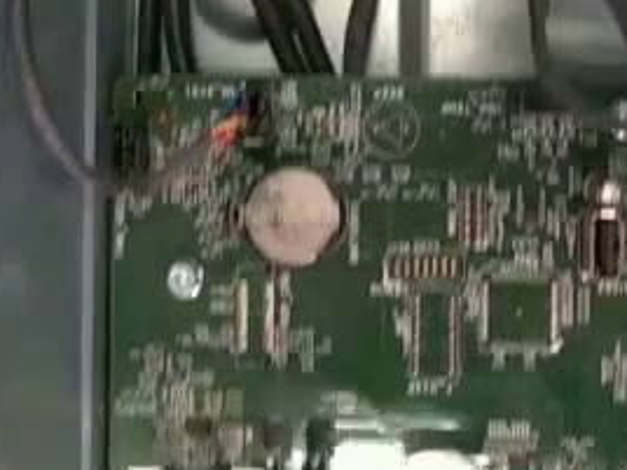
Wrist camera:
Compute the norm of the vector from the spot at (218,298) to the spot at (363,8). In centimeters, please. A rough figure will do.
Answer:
around 7 centimeters
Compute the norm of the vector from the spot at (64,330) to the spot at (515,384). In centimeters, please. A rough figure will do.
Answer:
around 9 centimeters
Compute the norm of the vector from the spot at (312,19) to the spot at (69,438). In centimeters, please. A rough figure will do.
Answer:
around 10 centimeters
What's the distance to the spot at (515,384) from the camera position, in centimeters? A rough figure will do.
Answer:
around 20 centimeters
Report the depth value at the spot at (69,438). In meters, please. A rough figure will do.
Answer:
around 0.20 meters
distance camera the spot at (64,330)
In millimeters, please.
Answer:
around 198 millimeters
